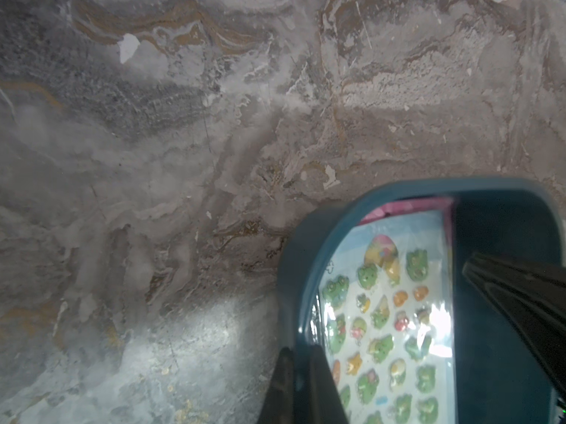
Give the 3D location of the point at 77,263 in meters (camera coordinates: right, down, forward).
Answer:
(-0.090, 0.021, 0.118)

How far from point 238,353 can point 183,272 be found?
5.4 cm

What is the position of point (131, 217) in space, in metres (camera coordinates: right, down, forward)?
(-0.070, 0.002, 0.123)

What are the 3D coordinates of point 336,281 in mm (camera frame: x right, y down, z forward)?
(31, 37, 140)

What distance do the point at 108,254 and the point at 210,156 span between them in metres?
0.063

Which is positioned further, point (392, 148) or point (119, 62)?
point (392, 148)

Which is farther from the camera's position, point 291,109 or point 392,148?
point 392,148

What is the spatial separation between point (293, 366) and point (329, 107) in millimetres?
132

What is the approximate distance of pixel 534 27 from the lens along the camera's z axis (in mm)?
217

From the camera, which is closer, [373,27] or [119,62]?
[119,62]

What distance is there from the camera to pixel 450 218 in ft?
0.541

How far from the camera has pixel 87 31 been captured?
0.373 ft

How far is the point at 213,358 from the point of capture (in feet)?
0.458

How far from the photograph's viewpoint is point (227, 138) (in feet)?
0.443

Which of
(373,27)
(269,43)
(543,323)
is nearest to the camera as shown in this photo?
(543,323)

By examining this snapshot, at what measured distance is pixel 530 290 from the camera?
10.4 cm

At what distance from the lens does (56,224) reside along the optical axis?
114 millimetres

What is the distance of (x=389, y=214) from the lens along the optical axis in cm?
14.9

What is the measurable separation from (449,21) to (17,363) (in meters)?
0.314

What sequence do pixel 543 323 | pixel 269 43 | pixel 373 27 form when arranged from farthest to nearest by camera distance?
pixel 373 27
pixel 269 43
pixel 543 323

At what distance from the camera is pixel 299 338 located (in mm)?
81

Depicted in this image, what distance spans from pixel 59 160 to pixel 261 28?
112mm
